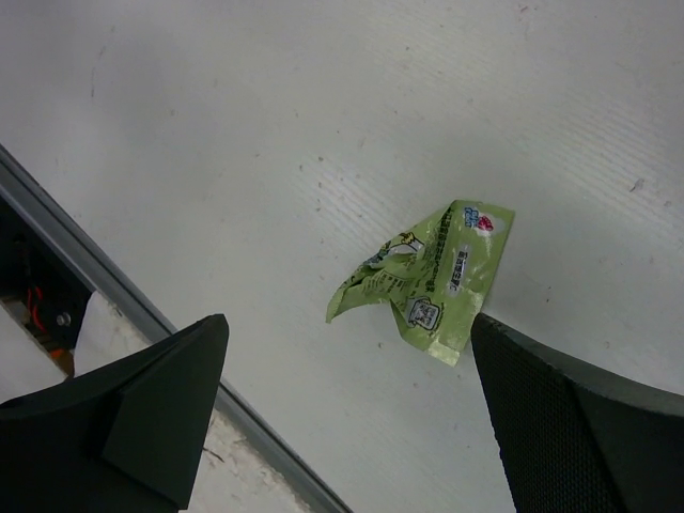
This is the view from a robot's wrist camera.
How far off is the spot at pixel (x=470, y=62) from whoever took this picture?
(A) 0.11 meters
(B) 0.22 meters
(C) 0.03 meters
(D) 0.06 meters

(B) 0.22 meters

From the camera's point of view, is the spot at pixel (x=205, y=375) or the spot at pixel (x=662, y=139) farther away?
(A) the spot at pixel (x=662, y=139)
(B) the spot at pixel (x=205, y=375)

(A) the spot at pixel (x=662, y=139)

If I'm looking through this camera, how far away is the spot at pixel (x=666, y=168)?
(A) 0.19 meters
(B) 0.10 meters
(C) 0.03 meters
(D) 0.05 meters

(A) 0.19 meters

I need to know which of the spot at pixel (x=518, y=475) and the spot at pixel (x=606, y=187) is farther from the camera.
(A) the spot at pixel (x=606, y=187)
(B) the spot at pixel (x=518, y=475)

(A) the spot at pixel (x=606, y=187)

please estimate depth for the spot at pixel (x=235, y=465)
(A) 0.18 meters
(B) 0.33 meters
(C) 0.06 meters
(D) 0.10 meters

(B) 0.33 meters

